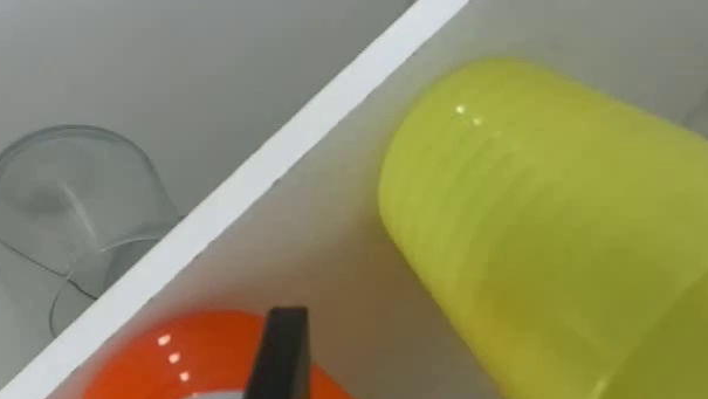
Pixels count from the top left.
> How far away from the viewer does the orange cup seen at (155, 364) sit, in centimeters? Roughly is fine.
Around 19 centimeters.
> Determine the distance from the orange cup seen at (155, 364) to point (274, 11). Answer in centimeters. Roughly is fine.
About 31 centimeters.
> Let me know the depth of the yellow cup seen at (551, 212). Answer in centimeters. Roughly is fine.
18 centimeters, roughly.
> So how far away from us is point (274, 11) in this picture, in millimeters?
Roughly 476 millimeters from the viewpoint.
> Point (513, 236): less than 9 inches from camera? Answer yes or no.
yes
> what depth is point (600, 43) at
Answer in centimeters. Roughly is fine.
Depth: 24 centimeters.
